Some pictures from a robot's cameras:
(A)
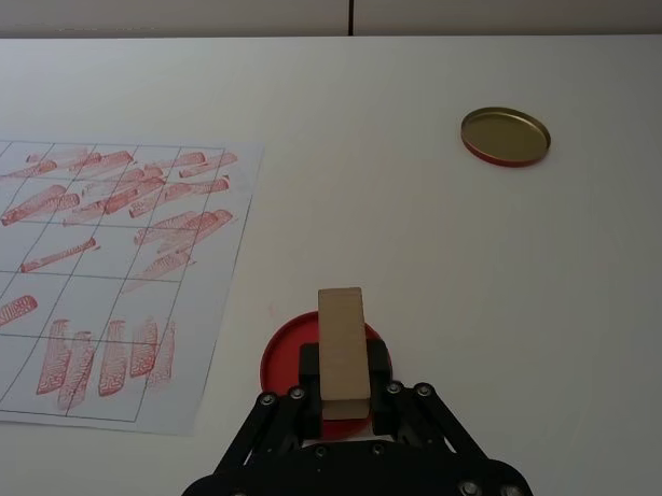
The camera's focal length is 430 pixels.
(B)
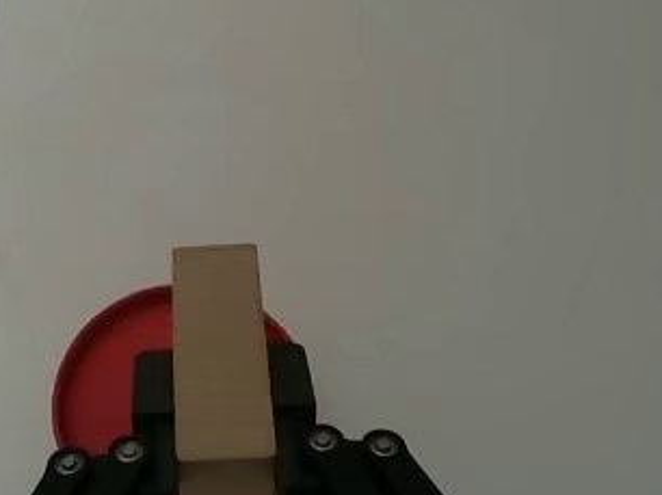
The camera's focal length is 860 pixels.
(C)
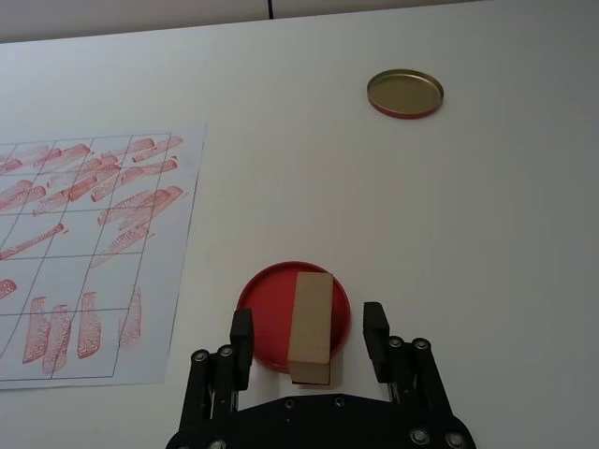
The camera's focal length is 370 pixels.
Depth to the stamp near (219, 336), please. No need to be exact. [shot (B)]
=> 0.17 m
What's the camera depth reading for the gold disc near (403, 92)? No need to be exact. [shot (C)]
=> 0.33 m
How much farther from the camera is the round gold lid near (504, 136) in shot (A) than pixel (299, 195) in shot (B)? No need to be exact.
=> 0.06 m
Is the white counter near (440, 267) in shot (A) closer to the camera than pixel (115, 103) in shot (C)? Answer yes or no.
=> yes
